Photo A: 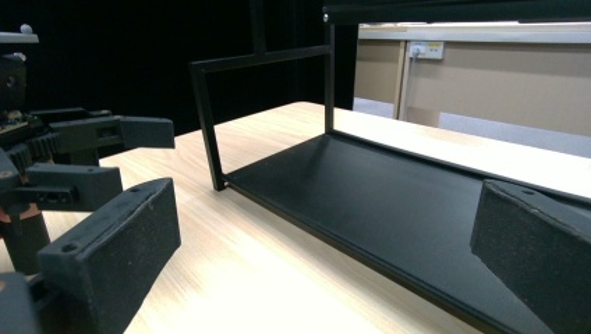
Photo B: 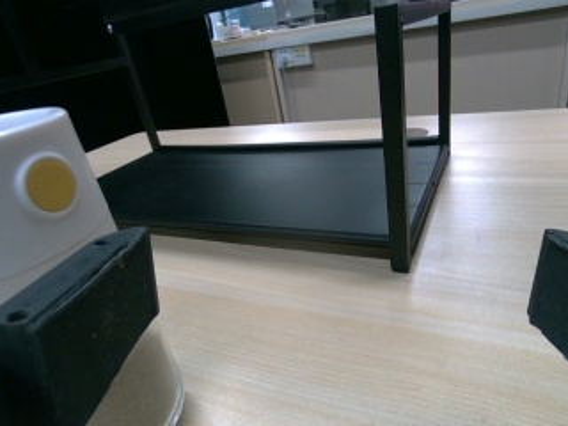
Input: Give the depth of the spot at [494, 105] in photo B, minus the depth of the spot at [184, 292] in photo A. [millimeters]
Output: 1360
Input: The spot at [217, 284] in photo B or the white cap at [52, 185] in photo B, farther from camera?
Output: spot at [217, 284] in photo B
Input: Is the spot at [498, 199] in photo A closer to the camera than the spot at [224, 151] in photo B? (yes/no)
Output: Yes
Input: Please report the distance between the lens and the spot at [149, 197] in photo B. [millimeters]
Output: 535
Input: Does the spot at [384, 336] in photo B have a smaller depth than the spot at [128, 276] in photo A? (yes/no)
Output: No
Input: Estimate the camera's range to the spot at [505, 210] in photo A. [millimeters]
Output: 80
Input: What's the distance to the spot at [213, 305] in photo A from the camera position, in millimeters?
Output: 245
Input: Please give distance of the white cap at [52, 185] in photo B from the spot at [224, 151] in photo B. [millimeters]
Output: 541
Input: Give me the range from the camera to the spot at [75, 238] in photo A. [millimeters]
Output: 60
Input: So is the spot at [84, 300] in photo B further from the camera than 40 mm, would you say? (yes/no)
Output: Yes
